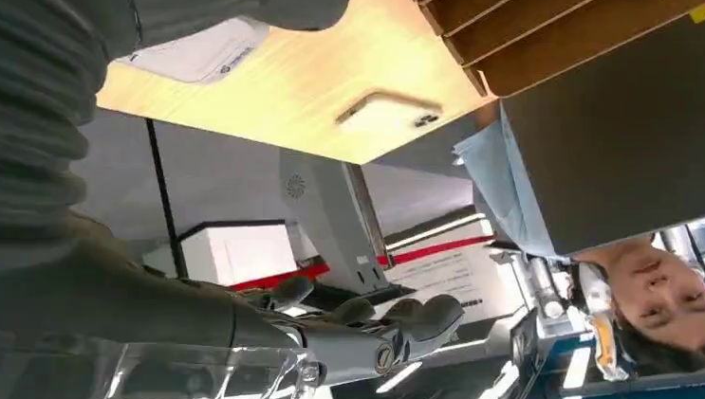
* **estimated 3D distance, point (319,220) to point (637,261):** 1011 mm
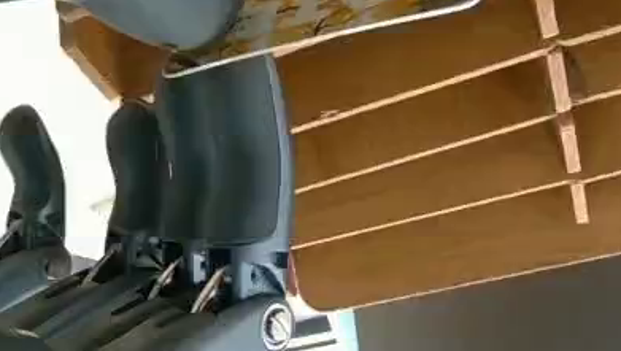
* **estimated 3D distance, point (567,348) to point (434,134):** 155 mm
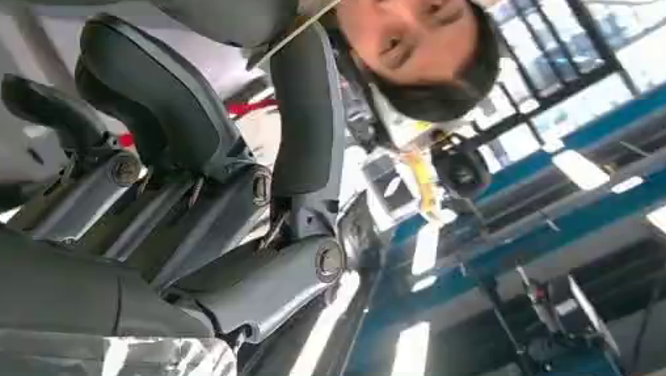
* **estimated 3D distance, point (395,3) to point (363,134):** 1274 mm
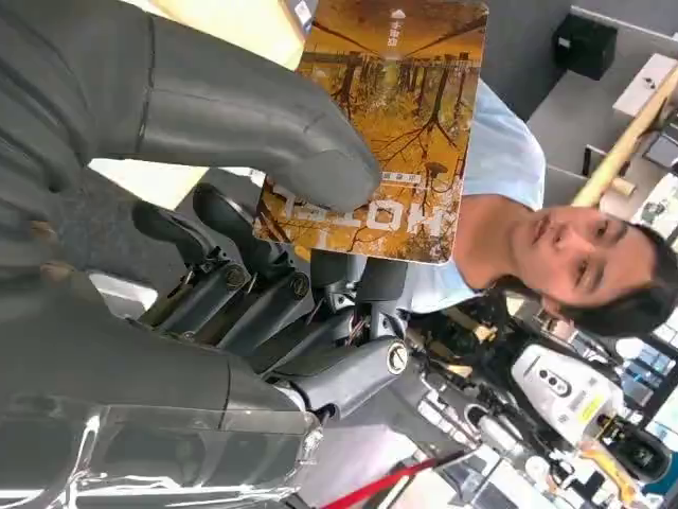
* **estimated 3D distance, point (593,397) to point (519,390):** 249 mm
